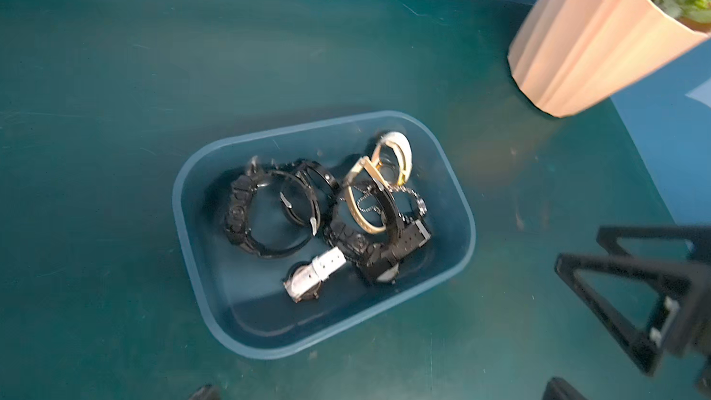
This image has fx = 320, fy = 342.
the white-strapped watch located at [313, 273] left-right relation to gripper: left
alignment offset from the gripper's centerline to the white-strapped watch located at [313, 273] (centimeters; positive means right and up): [-5.2, -7.3]
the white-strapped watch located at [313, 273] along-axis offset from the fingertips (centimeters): 13.4
